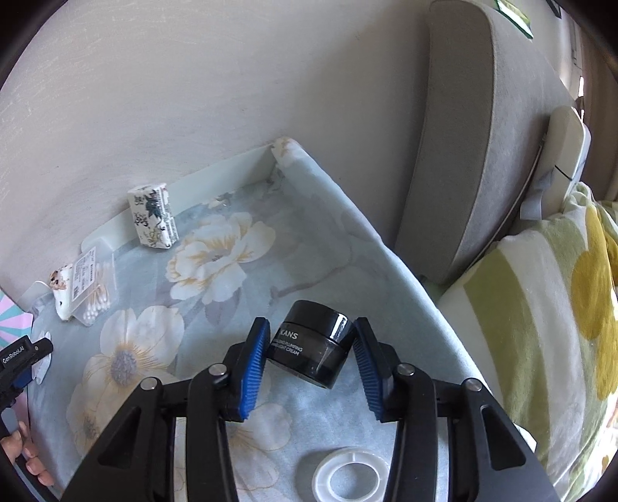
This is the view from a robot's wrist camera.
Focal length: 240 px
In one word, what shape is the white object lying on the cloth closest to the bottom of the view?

Ring

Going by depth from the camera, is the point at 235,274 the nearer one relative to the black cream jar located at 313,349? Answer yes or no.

no

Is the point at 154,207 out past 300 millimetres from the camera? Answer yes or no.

no

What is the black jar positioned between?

The two gripper fingers

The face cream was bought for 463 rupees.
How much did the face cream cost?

463 rupees

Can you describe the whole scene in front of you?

A black jar labelled KANS is between my gripper fingers, above a surface covered with a pale blue floral cloth. A white ring, a clear pack of cotton swabs and a small white patterned packet are also on the cloth. Behind it is a plain light wall, with a grey padded panel and striped green and white fabric to the right.

